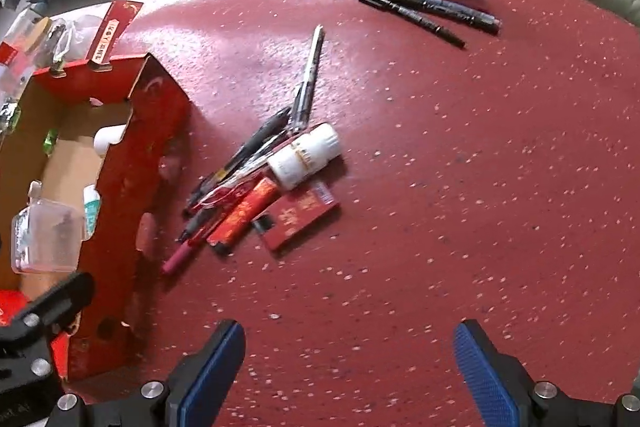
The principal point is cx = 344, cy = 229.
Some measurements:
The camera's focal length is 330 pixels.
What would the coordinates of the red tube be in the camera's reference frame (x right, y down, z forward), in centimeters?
(-8.9, -2.0, 26.4)
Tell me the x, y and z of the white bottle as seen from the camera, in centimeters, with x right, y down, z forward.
(-3.5, -6.4, 24.8)
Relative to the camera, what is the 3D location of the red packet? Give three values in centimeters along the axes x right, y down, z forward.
(-4.0, -1.7, 26.2)
